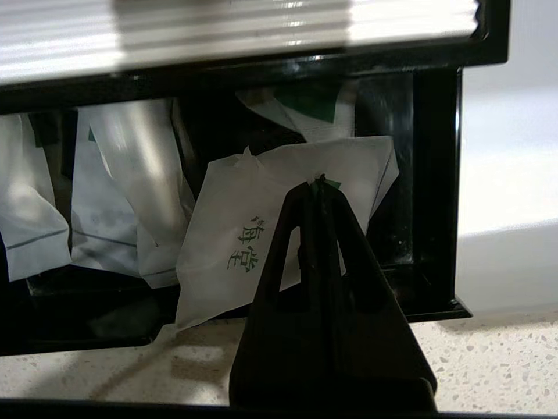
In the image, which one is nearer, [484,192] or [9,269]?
[9,269]

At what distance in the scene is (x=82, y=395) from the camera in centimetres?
22.4

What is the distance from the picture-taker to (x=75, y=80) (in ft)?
0.39

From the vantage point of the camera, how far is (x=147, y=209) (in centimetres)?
15.7

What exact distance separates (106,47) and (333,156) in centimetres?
8.4

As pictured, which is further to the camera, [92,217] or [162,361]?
[162,361]

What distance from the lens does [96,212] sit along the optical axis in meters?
0.18

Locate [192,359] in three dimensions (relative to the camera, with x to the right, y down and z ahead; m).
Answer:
(-0.051, 0.088, 0.222)

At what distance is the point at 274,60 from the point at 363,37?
1.12 inches

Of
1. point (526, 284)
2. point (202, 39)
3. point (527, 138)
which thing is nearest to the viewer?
point (202, 39)

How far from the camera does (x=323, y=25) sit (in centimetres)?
11.7

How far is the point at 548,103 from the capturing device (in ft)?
0.99

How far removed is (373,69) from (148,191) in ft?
0.32

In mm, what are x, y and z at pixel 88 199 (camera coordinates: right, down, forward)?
(-88, -4, 175)

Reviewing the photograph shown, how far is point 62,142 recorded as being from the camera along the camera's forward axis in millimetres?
173

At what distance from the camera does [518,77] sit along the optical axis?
0.973 feet

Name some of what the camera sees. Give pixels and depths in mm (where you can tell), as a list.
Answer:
- open black box (436, 191): 154 mm
- white sachet (236, 233)

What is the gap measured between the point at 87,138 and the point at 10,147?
0.03 meters
